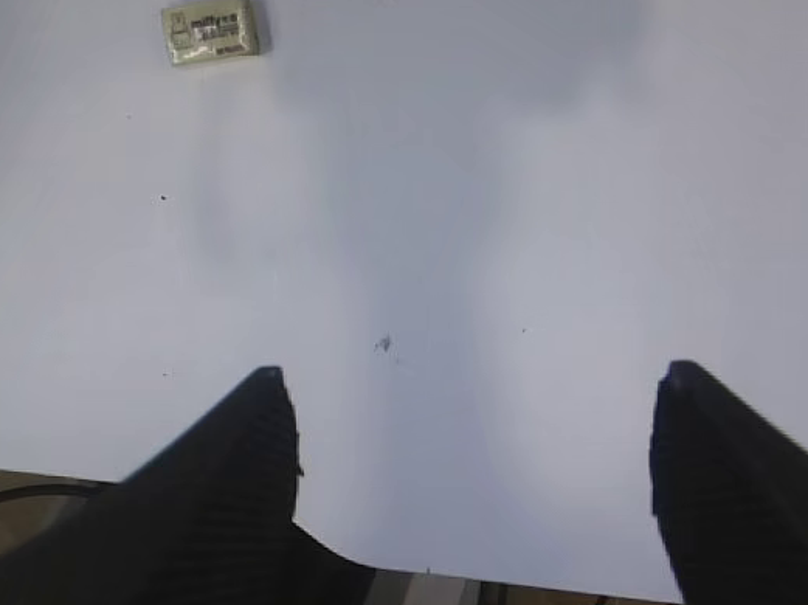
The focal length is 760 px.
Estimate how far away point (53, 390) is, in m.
0.328
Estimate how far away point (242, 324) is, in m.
0.316
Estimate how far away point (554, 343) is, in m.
0.306
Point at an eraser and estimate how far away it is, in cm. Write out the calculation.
Location: (211, 27)
Opposite edges: (165, 38), (255, 23)
Size in the image = √((255 - 165)² + (38 - 23)²) = 91 px
Actual size ≈ 3.4 cm
Distance from the camera = focal length · actual size / size in the image = 760 · 3.4 / 91 = 28.4 cm
